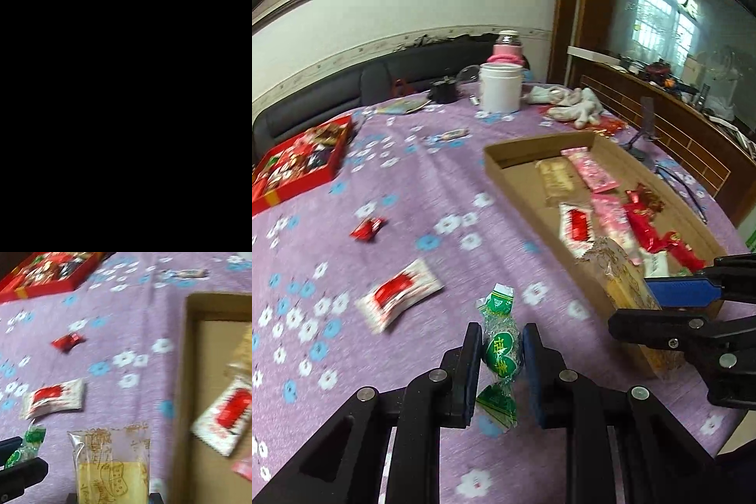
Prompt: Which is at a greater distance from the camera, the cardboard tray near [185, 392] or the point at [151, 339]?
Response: The point at [151, 339].

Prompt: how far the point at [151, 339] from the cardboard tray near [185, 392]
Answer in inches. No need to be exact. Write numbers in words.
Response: Four inches.

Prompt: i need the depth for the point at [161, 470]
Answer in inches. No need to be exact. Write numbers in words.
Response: Seven inches.

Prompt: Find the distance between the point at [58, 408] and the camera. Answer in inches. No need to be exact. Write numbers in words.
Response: Ten inches.

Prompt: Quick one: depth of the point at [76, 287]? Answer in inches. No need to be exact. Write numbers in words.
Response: Seventeen inches.

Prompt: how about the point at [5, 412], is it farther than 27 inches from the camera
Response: No.

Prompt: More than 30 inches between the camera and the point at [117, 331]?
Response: No.

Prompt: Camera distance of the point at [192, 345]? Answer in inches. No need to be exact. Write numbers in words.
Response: Ten inches.

